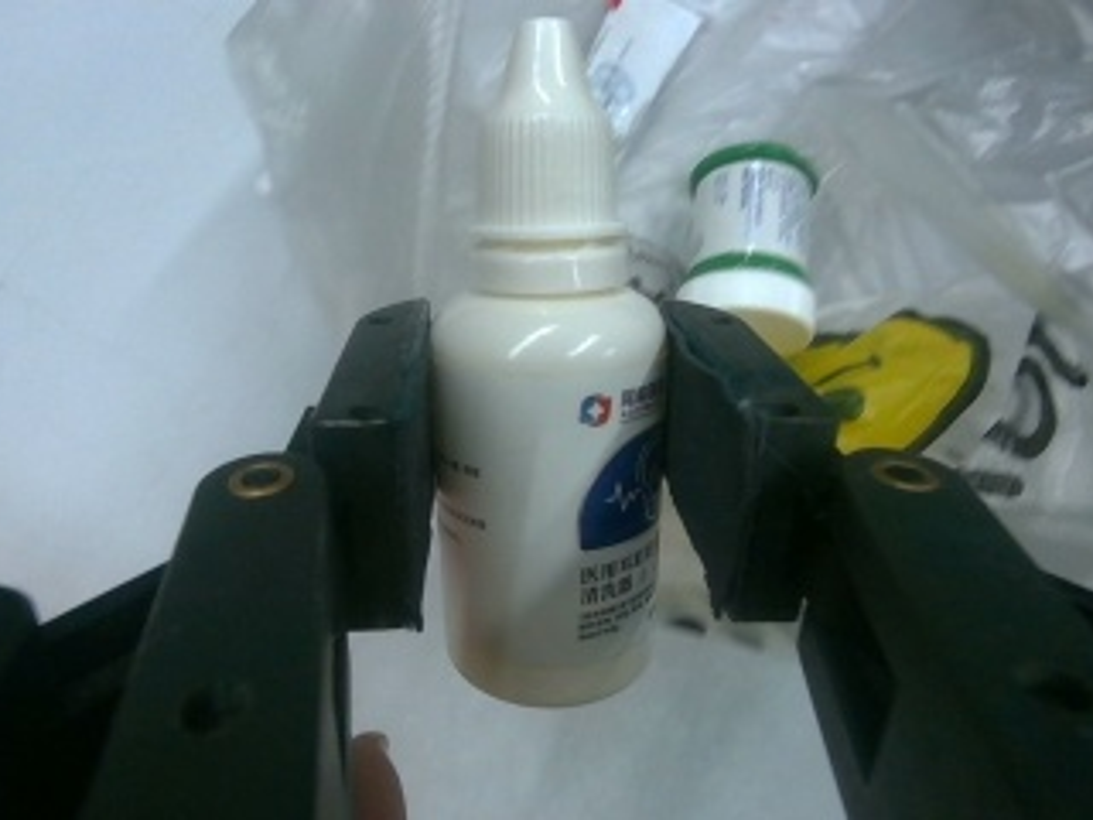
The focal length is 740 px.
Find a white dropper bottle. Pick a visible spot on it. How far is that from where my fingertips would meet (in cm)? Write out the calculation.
Where the fingertips would meet: pixel (538, 378), depth ≈ 10.8 cm
White dropper bottle: pixel (548, 339), depth ≈ 9.6 cm
Forward = object depth - fingertip depth = 9.6 - 10.8 = -1.2 cm
Right of the fingertips ≈ 0.1 cm
Down from the fingertips ≈ -0.4 cm
Total distance = sqrt(forward^2 + right^2 + down^2) = sqrt((-1.2)^2 + 0.1^2 + (-0.4)^2) = 1.3 cm
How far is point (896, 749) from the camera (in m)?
0.061
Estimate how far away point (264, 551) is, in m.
0.067
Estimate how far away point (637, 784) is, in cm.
20.9
